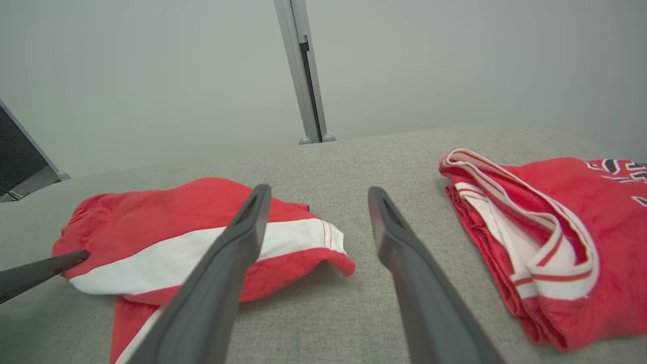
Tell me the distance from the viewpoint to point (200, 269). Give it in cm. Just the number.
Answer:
6.8
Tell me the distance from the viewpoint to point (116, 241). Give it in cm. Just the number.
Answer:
23.3
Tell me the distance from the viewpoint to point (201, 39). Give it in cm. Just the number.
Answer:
60.4
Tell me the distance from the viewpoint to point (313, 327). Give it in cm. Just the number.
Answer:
17.3
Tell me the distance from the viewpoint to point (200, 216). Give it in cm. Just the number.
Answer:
21.4
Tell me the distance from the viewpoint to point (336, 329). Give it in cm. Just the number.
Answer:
17.0
